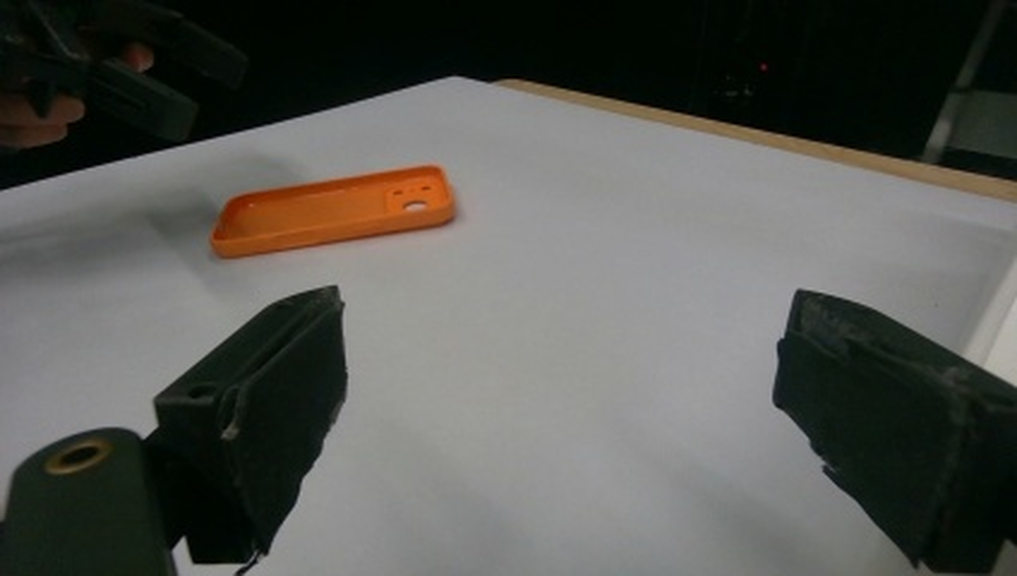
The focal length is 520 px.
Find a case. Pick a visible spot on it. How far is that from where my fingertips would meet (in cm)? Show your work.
Where the fingertips would meet: at (548, 317), depth ≈ 11.2 cm
Case: at (334, 207), depth ≈ 36.5 cm
Ahead = object depth - fingertip depth = 36.5 - 11.2 = 25.3 cm
Right of the fingertips ≈ -13.0 cm
Down from the fingertips ≈ -6.2 cm
Straight-line distance = sqrt(ahead^2 + right^2 + down^2) = sqrt(25.3^2 + (-13.0)^2 + (-6.2)^2) = 29.1 cm
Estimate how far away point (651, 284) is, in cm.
27.6
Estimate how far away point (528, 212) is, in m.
0.349
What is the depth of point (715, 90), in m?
1.629
